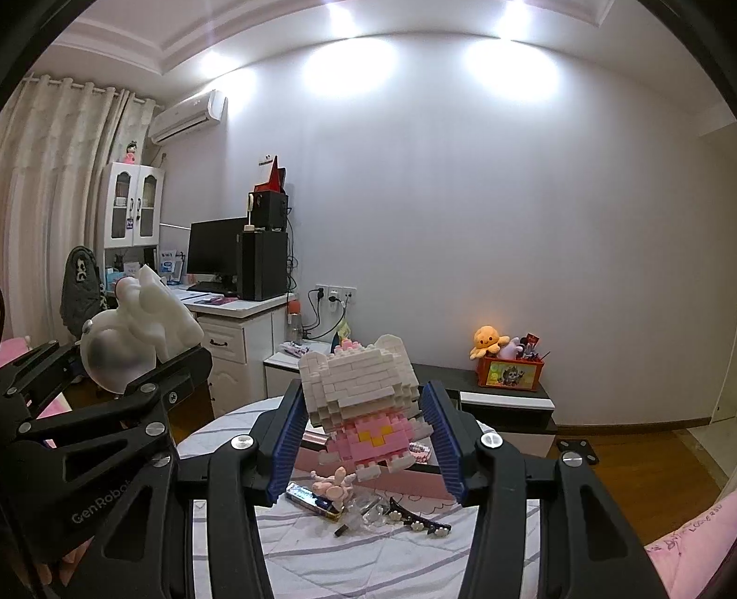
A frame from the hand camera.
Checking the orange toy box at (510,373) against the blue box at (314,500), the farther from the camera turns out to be the orange toy box.
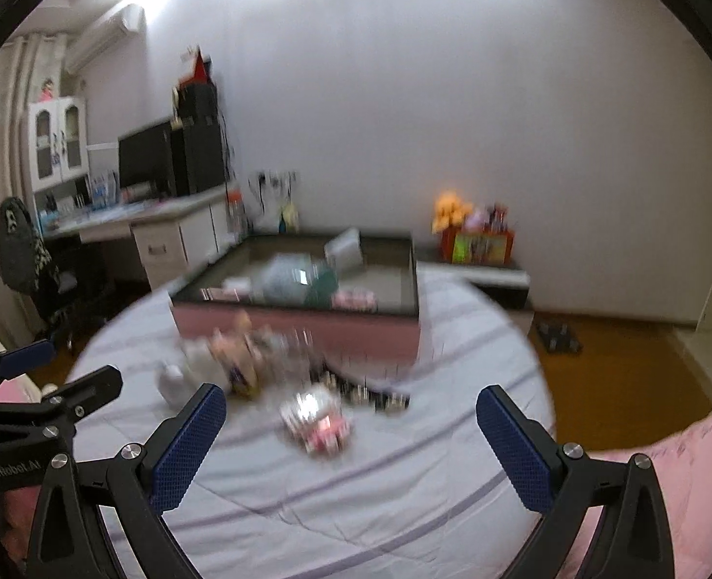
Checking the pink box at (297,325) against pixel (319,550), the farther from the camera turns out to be the pink box at (297,325).
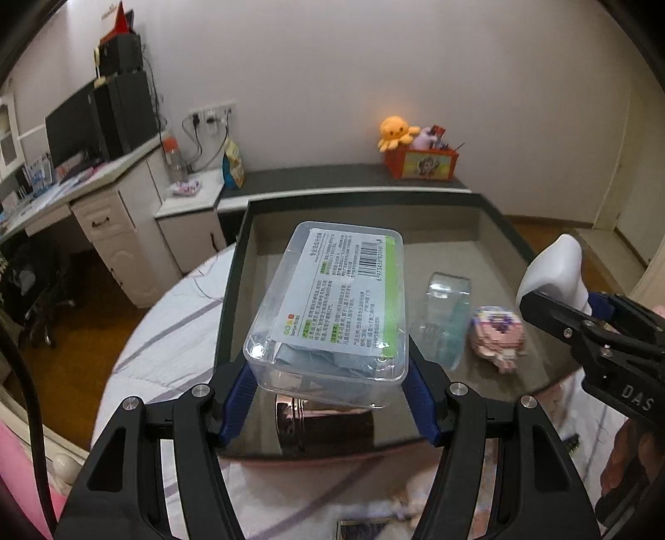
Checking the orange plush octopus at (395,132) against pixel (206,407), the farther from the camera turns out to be the orange plush octopus at (395,132).
